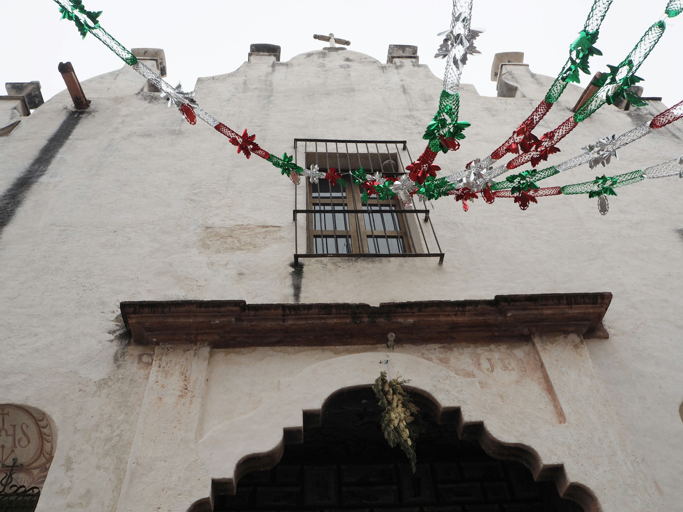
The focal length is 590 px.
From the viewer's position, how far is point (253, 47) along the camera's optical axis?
8.73 meters

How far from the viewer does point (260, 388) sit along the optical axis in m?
4.25

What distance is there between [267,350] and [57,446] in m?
1.53

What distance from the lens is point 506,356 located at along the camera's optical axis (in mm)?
4504

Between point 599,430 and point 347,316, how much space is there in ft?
6.27

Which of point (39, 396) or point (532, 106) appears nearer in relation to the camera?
point (39, 396)

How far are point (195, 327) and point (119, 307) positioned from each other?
1.99 feet

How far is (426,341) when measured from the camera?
4555 millimetres

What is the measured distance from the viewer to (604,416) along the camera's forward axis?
13.5 feet

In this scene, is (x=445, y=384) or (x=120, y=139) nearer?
(x=445, y=384)

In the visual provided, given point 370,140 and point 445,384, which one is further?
point 370,140

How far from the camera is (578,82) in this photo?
13.1ft

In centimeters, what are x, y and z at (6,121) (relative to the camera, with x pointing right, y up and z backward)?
(-376, 151, -662)

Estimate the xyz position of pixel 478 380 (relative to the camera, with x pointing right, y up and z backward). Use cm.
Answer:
(101, -92, -434)

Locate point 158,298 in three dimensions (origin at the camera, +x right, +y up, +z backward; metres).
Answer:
(-1.50, -0.35, -4.85)

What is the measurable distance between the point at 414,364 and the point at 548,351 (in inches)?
41.0

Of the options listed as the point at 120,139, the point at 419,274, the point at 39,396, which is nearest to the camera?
the point at 39,396

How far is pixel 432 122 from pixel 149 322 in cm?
255

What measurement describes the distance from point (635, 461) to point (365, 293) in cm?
227

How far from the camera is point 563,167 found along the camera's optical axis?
4750mm

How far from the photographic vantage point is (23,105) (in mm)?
6996

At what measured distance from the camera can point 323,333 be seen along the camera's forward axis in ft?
14.7

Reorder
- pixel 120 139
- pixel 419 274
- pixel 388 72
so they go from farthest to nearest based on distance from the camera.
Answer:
pixel 388 72 > pixel 120 139 > pixel 419 274
